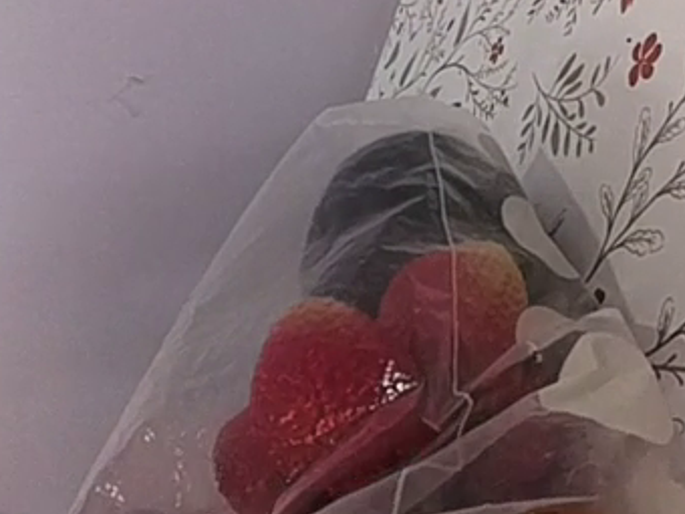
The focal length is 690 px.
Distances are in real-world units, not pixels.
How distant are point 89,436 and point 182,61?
40.3cm

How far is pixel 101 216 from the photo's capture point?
2.070 ft

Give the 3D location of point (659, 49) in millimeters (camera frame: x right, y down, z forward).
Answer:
(92, -62, 181)

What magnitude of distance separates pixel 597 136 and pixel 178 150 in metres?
0.479

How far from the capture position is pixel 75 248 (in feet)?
2.090

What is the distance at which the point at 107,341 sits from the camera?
0.672 m

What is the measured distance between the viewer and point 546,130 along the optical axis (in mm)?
241

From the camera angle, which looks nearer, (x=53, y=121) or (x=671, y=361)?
(x=671, y=361)

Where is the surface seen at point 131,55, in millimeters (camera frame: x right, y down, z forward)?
(-194, -178, 587)

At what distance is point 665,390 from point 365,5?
1.720 ft

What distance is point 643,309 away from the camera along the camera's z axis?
0.165 metres

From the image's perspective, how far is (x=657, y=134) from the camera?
0.174 meters

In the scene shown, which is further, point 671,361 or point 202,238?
point 202,238

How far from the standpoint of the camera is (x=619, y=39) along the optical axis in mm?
204

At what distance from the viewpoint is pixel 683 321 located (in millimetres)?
149

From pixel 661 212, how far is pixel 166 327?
57.9 centimetres

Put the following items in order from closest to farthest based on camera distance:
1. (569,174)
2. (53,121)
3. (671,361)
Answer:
(671,361) < (569,174) < (53,121)

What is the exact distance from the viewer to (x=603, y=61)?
213 millimetres

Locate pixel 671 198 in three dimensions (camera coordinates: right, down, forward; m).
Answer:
(0.085, -0.015, 0.164)

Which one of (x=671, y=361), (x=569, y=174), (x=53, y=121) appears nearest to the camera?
(x=671, y=361)

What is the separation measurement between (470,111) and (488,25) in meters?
0.047

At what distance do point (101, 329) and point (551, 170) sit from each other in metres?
0.549
